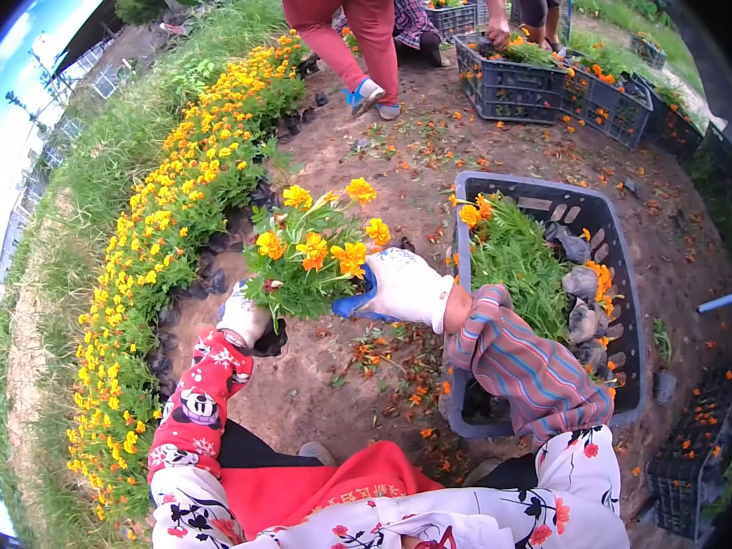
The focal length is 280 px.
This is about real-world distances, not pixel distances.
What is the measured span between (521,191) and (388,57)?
2.631 ft

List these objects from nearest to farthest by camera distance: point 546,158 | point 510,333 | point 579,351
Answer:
point 510,333, point 579,351, point 546,158

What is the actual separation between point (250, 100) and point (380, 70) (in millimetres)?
537

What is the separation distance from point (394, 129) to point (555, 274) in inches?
33.12

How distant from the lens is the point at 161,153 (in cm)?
113.1

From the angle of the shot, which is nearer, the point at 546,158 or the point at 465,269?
the point at 465,269

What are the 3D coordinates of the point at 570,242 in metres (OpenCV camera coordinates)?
(0.396, -0.067, 0.435)

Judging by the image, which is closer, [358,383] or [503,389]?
[503,389]

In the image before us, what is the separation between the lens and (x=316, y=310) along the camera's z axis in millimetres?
314

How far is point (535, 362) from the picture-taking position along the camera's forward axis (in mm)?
230

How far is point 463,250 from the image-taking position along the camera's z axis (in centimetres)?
42.0

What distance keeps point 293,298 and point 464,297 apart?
191 mm

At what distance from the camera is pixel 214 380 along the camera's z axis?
0.991 feet

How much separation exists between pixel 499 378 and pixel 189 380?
0.376 meters

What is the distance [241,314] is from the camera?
0.365 meters

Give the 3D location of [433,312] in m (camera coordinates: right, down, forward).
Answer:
(0.064, 0.035, 0.259)

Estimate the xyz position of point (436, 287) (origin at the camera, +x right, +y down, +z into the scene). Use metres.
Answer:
(0.068, 0.012, 0.264)

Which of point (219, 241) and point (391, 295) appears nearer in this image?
point (391, 295)

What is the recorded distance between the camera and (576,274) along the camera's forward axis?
412 millimetres

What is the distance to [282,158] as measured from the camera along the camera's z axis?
0.777m

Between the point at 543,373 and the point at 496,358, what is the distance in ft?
0.175

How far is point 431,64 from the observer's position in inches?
49.49

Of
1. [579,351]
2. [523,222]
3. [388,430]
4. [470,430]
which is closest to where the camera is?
[470,430]
